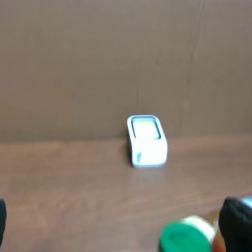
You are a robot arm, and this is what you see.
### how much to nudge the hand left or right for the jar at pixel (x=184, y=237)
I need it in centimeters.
right 10.4

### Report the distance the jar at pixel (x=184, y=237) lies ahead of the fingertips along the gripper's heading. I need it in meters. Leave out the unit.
0.141

